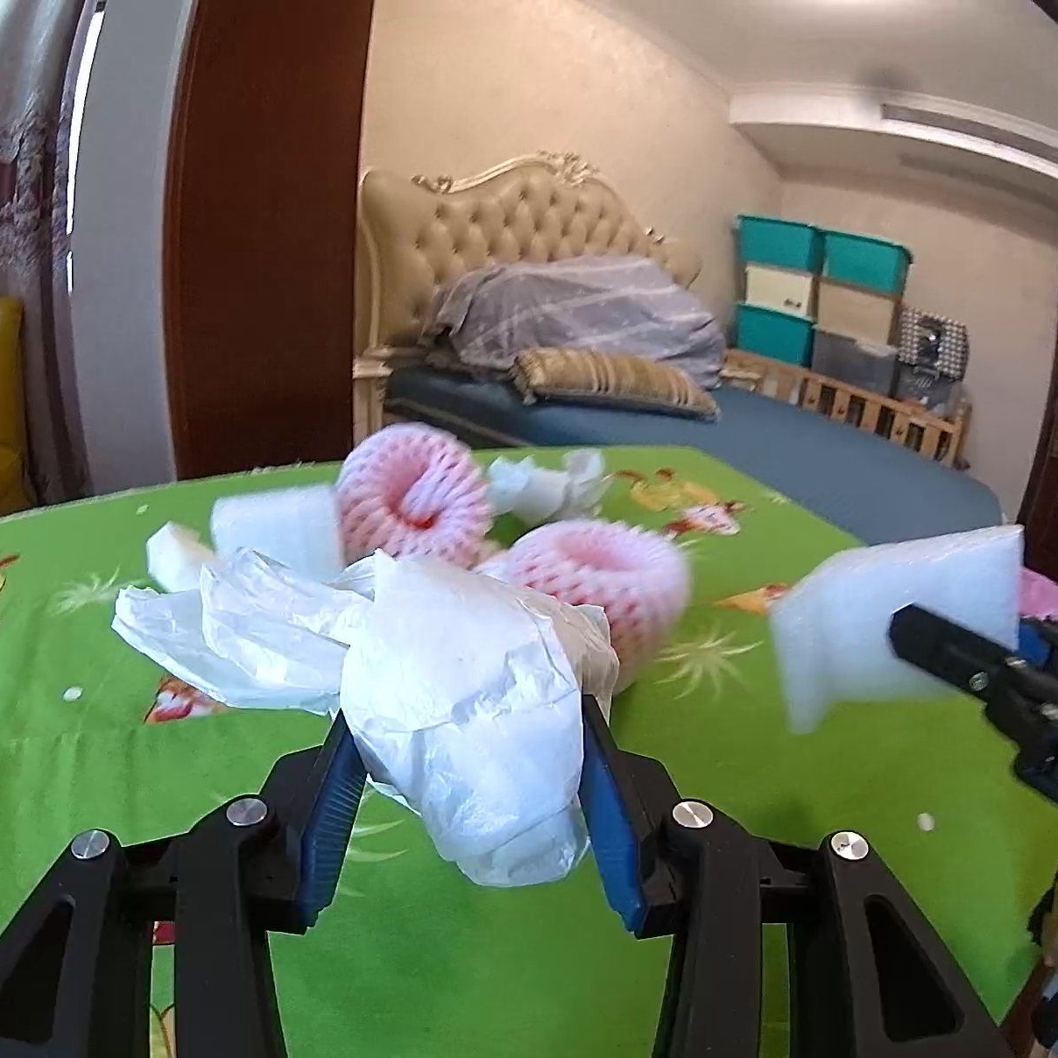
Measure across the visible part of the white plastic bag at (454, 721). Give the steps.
True size ~ 4.8 cm
Edges: (340, 701), (582, 744)
Apparent size = sqrt((582 - 340)**2 + (744 - 701)**2) = 246 px
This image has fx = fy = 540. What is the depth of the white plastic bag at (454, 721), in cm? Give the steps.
Depth = focal length * true size / apparent size = 540 * 4.8 / 246 = 10.5 cm
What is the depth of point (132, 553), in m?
0.338
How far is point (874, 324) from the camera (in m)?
2.241
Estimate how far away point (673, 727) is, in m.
0.224
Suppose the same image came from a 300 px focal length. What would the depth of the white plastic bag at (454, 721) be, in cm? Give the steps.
Depth = focal length * true size / apparent size = 300 * 4.8 / 246 = 5.9 cm
